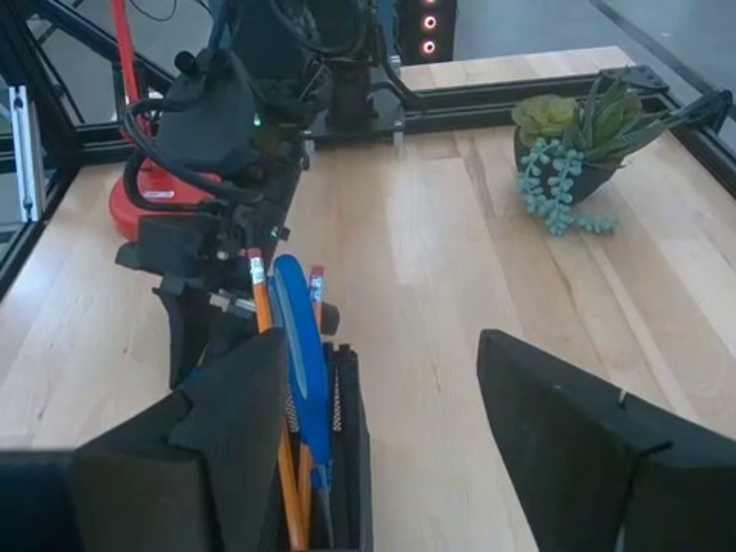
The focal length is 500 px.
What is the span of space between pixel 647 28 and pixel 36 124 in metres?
3.004

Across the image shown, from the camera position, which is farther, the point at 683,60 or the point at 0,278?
the point at 683,60

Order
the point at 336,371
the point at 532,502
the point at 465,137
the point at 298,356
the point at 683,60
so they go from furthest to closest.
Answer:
the point at 683,60
the point at 465,137
the point at 336,371
the point at 298,356
the point at 532,502

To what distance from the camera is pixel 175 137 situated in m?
0.289

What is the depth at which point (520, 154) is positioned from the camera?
0.484 m

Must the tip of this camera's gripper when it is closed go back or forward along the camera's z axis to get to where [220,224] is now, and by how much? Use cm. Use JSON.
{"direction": "forward", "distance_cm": 19.2}

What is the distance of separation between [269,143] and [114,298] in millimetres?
245

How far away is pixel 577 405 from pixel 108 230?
0.548 m

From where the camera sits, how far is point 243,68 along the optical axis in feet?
0.975

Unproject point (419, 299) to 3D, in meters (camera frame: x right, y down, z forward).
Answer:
(0.043, 0.020, 0.427)

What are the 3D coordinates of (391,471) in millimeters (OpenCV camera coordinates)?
(15, 129, 329)

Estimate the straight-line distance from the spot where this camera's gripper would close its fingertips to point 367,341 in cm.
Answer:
29.4

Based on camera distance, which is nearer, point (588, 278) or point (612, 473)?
point (612, 473)

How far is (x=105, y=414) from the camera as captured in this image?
1.199 feet

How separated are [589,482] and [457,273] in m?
0.380

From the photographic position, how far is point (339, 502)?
0.800 feet

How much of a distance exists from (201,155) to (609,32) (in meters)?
2.813

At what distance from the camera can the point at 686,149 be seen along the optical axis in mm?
546

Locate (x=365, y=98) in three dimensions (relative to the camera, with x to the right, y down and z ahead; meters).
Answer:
(-0.004, -0.206, 0.577)

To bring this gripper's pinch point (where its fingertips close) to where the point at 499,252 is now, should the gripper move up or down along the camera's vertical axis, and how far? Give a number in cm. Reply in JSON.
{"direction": "up", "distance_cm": 4.0}

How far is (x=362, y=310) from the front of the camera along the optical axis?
42.3 centimetres

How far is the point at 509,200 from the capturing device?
510mm

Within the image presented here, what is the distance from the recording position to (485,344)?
105 mm

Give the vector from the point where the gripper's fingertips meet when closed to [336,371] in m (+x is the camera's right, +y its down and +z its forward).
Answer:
(-0.022, 0.034, 0.160)

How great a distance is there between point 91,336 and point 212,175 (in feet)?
0.723

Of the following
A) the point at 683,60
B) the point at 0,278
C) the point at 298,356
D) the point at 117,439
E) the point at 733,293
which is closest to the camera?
the point at 117,439

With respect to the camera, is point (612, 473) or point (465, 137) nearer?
point (612, 473)
